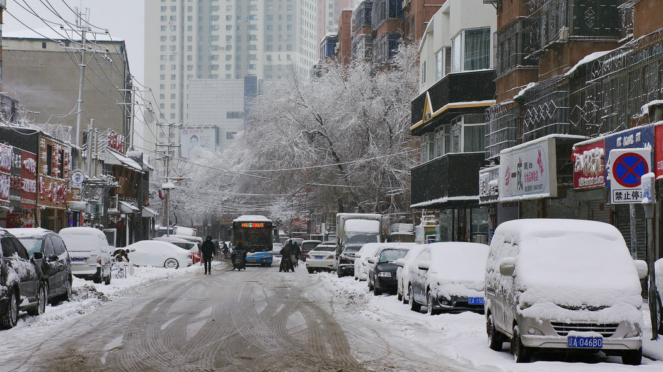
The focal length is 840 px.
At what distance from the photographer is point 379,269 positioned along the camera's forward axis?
22.4 m

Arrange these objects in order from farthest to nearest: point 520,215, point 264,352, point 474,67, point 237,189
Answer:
point 237,189
point 474,67
point 520,215
point 264,352

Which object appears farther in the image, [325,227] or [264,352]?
[325,227]

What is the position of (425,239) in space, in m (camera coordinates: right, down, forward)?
(4.69, 2.67, 42.16)

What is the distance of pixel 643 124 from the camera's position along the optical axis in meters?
18.4

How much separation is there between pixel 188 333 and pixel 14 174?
887 inches

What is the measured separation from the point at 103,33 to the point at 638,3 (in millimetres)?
28388

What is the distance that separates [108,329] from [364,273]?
1594 centimetres

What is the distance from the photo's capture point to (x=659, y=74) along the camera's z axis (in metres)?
18.0

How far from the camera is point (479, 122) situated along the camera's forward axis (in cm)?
3300

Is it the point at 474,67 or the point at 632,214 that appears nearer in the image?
the point at 632,214

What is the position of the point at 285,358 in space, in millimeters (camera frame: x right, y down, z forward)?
(-581, 2191, 10689)

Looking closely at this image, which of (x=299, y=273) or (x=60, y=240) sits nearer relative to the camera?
(x=60, y=240)

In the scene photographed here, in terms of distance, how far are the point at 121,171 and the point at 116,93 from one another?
9799 mm

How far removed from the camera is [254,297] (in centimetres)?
2206

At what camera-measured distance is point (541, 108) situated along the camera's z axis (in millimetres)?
24451

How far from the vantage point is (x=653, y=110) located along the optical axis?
58.5 ft

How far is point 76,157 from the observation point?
49.0m

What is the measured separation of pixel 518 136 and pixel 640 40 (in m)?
8.33

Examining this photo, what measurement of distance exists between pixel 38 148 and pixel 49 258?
73.8ft

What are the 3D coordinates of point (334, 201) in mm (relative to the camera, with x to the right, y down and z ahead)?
(182, 987, 53782)

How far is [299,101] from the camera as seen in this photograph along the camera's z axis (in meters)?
53.7

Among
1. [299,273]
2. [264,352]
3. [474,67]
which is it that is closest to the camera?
[264,352]
